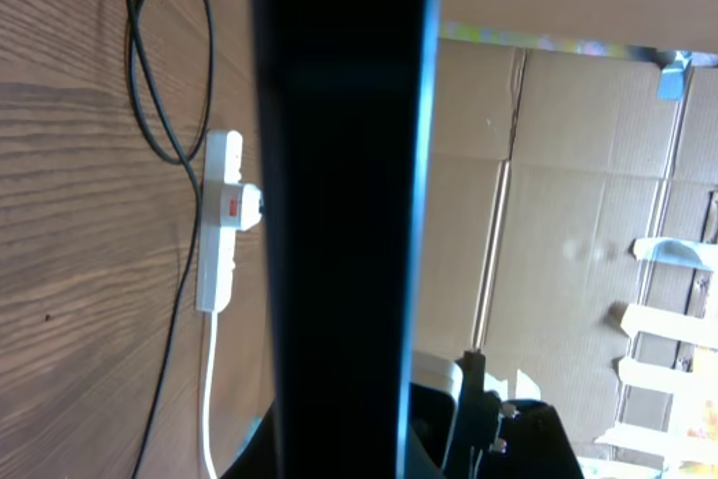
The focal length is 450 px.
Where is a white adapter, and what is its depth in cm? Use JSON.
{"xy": [230, 197], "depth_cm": 47.2}
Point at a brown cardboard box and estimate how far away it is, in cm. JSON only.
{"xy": [615, 153], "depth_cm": 84.7}
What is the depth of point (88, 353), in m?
0.31
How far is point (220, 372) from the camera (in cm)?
62.0
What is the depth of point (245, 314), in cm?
72.3
